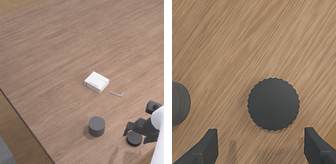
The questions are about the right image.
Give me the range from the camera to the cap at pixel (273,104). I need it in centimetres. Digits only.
16.9

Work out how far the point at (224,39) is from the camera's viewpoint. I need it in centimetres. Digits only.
21.5

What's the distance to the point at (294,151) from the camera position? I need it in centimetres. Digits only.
17.6

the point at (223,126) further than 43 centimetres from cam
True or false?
False

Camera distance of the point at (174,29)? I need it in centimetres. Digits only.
23.8

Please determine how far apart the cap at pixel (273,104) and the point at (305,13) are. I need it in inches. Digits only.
4.5

